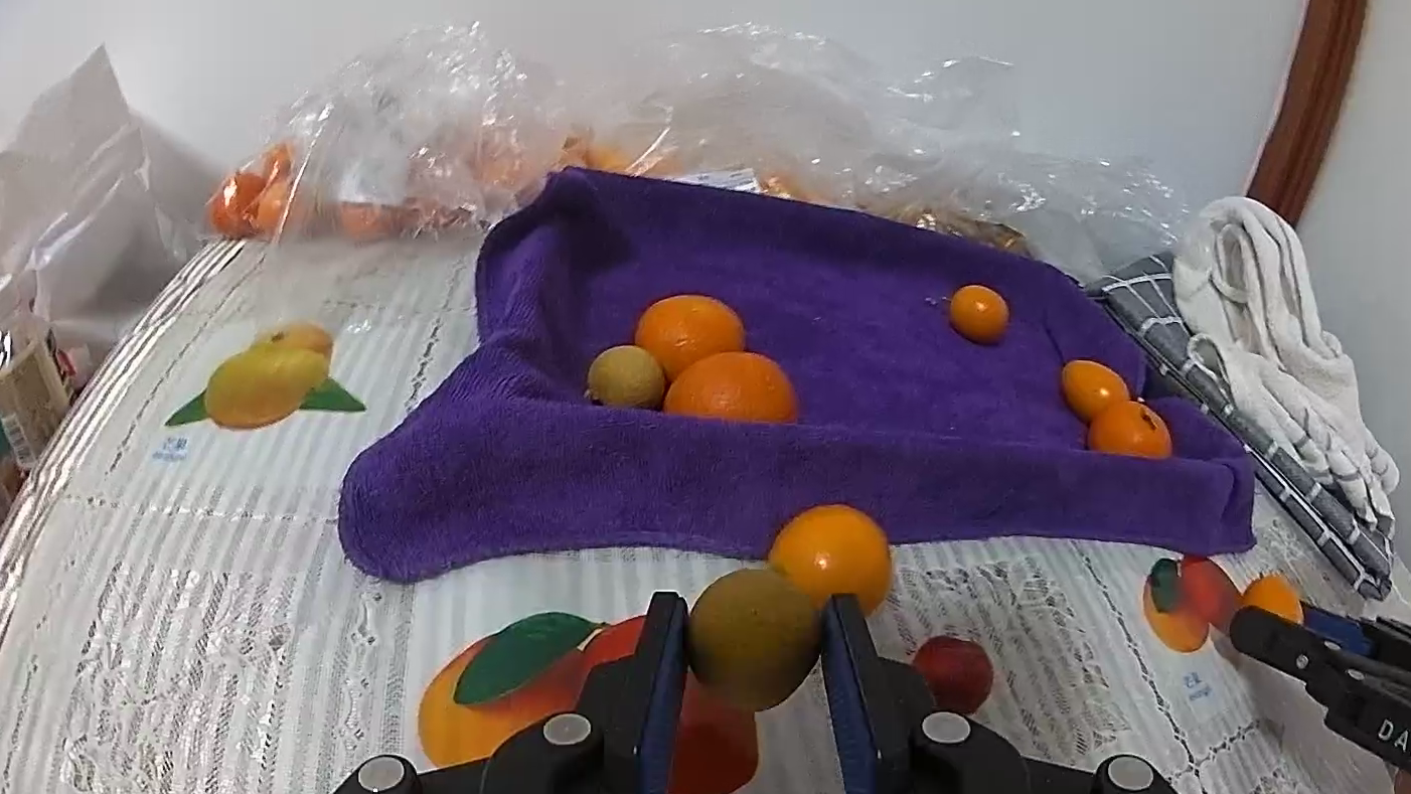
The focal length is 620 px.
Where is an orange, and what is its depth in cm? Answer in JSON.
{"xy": [832, 559], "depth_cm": 15.7}
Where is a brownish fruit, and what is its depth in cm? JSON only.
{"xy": [626, 377], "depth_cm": 20.0}
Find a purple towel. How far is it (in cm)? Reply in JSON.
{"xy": [866, 460], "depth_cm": 17.9}
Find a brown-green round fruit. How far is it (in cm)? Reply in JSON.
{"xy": [754, 645], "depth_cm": 10.9}
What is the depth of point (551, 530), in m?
0.166
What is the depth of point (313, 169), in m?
0.239
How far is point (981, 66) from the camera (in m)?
0.333
